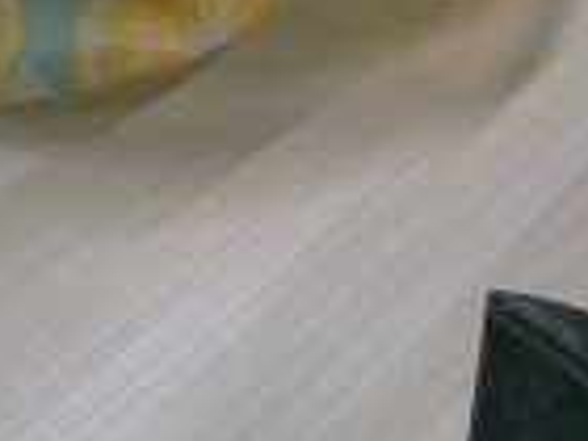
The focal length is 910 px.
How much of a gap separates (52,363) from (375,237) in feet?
0.252

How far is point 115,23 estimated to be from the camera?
180 millimetres

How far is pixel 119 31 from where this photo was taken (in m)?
0.181

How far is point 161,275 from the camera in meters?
0.179

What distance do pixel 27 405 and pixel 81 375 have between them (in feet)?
0.038

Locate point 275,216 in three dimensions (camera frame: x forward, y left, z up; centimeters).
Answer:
(19.8, 0.5, 0.1)

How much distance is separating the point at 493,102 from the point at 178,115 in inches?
3.23

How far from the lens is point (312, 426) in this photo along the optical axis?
0.165m

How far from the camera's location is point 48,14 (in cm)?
17.8

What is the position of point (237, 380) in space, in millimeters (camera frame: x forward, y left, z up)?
(168, 11, -29)

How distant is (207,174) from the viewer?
20.2 centimetres

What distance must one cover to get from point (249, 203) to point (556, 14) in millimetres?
126

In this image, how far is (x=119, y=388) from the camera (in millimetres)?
159

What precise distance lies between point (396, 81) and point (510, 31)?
45 millimetres

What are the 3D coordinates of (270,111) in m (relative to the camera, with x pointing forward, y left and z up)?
(0.220, 0.006, 0.026)

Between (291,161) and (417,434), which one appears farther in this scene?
(291,161)

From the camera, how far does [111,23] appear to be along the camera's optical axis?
0.591ft

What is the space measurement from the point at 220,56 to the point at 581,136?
0.298ft

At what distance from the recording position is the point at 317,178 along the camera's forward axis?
0.209m
